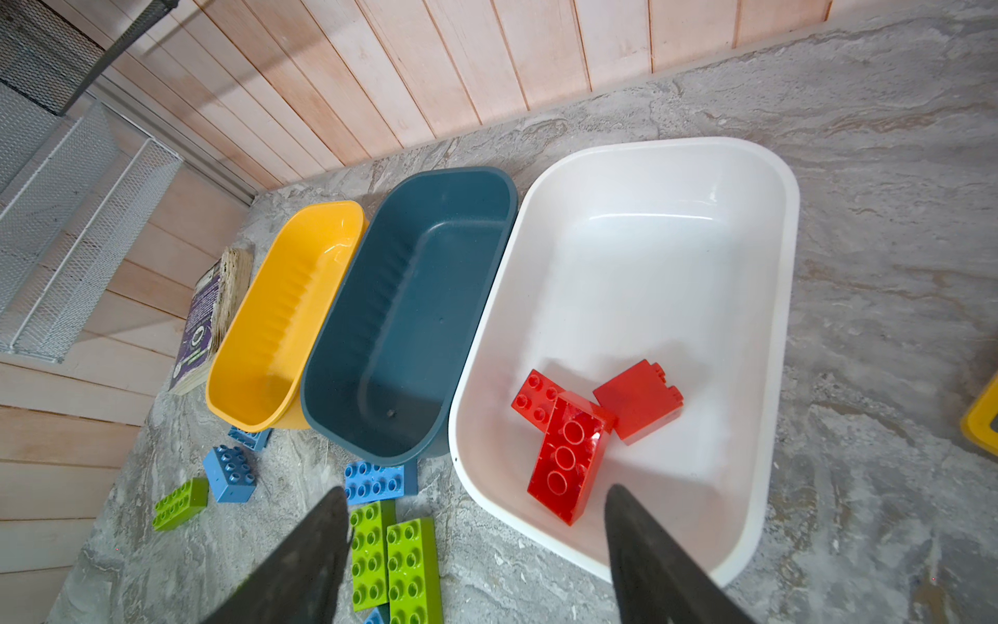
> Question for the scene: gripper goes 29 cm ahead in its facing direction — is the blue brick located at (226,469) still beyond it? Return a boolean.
False
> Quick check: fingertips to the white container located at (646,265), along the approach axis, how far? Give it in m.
0.192 m
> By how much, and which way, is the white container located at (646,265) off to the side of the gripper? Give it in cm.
13.7 cm to the right
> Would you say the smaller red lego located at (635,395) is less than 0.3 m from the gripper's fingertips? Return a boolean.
True
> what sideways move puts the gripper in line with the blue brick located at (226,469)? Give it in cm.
26.2 cm to the left
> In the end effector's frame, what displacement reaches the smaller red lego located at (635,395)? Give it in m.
0.100 m to the right, 0.054 m down, 0.103 m forward
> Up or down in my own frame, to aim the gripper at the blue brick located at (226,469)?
Down
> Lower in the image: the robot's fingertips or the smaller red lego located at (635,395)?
The robot's fingertips
